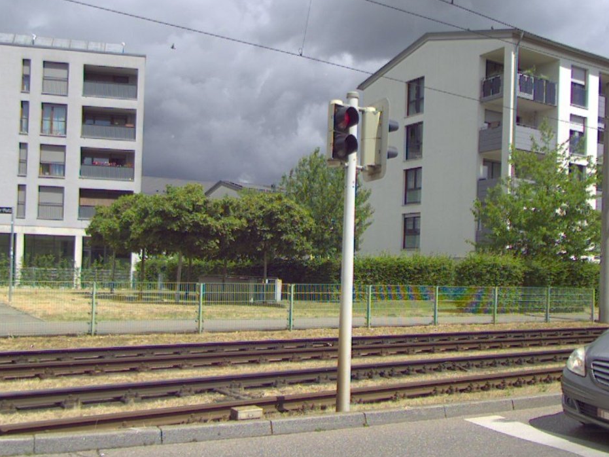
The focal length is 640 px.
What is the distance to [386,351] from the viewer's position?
42.9ft

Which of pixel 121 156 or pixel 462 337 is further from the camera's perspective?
pixel 121 156

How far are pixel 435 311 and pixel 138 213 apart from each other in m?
10.8

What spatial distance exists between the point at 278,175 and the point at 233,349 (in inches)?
753

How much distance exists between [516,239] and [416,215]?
12837 millimetres

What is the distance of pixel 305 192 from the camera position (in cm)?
2983

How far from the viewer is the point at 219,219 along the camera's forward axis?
73.8ft

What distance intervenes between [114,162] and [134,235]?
2472cm

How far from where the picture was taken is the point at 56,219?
43138 millimetres

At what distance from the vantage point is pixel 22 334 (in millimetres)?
12206

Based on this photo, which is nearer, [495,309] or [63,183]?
[495,309]

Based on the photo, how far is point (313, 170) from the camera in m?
31.8

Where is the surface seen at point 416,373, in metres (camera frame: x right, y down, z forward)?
(1.77, 2.25, 10.51)

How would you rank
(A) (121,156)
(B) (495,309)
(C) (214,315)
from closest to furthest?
(C) (214,315), (B) (495,309), (A) (121,156)

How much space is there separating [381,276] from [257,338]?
17897 millimetres

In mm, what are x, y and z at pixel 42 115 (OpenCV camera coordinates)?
(-18219, -7541, 43455)

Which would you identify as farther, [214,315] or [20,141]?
[20,141]

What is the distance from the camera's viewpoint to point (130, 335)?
13203 millimetres

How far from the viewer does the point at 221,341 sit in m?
12.5

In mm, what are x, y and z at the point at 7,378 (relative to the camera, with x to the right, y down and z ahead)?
(-4144, 2007, 8519)

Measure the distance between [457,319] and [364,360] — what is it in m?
8.45

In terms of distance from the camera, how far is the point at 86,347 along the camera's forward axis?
10866mm

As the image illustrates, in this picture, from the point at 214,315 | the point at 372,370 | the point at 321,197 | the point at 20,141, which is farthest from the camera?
the point at 20,141
